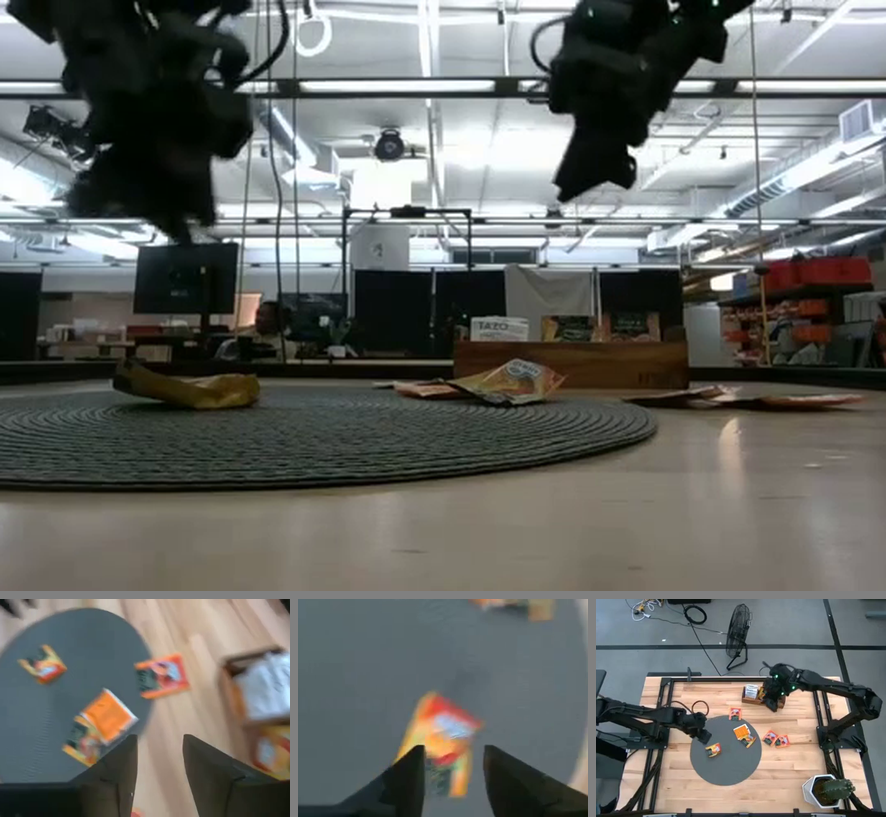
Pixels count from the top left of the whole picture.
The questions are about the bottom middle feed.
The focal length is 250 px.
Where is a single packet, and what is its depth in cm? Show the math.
Pixel: (443, 740)
Opposite edges: (429, 780), (456, 705)
Size in pixels = √((456 - 429)² + (780 - 705)²) = 80 px
True size ≈ 7.0 cm
Depth = focal length × true size / size in pixels = 250 × 7.0 / 80 = 21.9 cm
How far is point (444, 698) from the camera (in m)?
0.221
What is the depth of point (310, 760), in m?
0.178
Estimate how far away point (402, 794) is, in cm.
6.5
